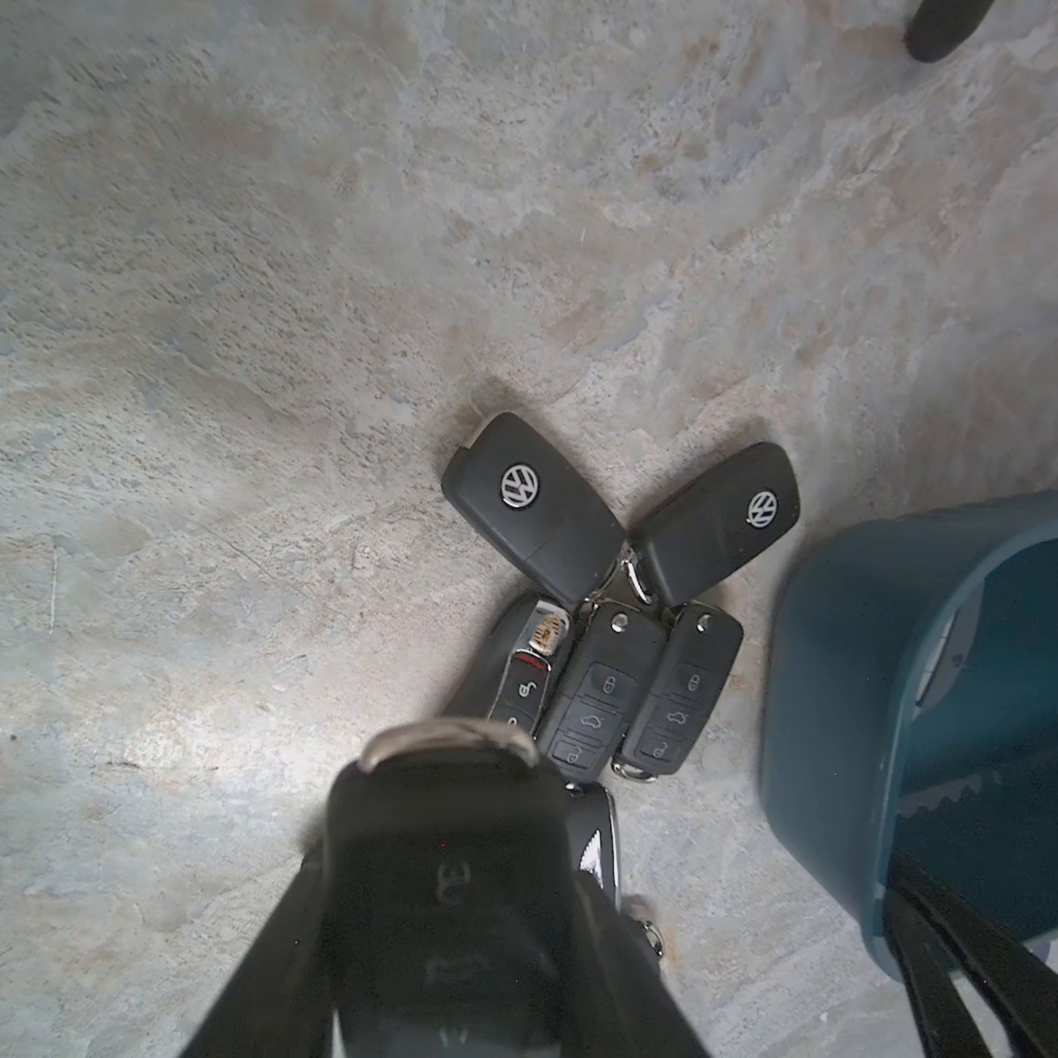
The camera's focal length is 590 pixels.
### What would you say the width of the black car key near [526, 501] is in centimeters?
approx. 3.3 cm

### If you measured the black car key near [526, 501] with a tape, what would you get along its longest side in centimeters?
approx. 6.1 cm

